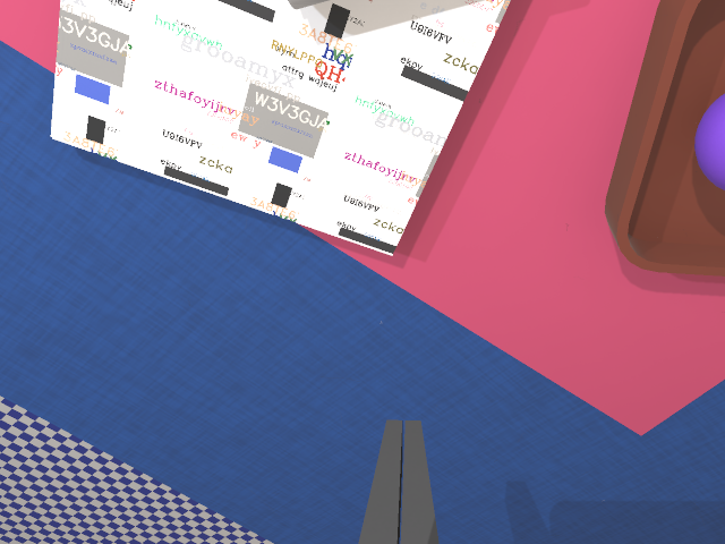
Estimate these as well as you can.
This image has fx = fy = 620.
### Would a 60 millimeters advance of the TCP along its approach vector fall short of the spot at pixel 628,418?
yes

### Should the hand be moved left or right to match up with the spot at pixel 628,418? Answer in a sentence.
To line up with the spot at pixel 628,418, the gripper must shift right.

